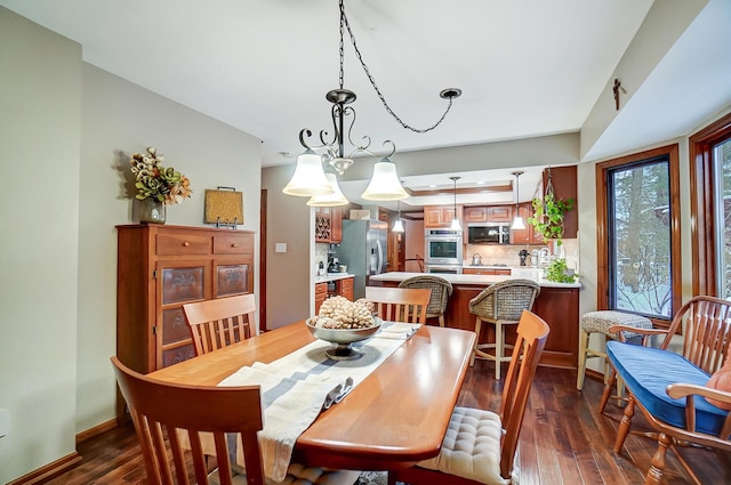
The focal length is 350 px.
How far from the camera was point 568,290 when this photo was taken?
3490 millimetres

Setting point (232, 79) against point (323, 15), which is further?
point (232, 79)

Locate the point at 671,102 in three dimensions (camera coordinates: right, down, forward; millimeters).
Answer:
(1719, -790, 1974)

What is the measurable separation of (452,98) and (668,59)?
52.4 inches

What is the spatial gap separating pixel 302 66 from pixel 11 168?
5.33ft

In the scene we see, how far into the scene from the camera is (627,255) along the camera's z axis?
312 cm

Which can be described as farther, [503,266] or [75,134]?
[503,266]

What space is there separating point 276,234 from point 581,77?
140 inches

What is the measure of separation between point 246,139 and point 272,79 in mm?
1259

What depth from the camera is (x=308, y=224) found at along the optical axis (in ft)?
14.4

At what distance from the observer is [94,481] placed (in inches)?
71.8

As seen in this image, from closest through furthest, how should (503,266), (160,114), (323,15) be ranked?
1. (323,15)
2. (160,114)
3. (503,266)

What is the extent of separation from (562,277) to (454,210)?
3.17 m

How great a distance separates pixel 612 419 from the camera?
2484 millimetres

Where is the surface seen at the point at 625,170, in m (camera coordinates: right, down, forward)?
(2.35, -0.65, 3.17)

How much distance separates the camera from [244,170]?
3502 mm

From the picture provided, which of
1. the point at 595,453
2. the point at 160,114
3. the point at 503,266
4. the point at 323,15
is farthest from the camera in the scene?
the point at 503,266

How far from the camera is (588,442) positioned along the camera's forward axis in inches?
86.4

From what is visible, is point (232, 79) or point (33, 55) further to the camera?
point (232, 79)

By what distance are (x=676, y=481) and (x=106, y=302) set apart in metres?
3.50

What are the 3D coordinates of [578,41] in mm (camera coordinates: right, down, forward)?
(1166, -1100, 1920)

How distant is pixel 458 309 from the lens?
12.5 ft

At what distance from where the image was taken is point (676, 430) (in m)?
1.60
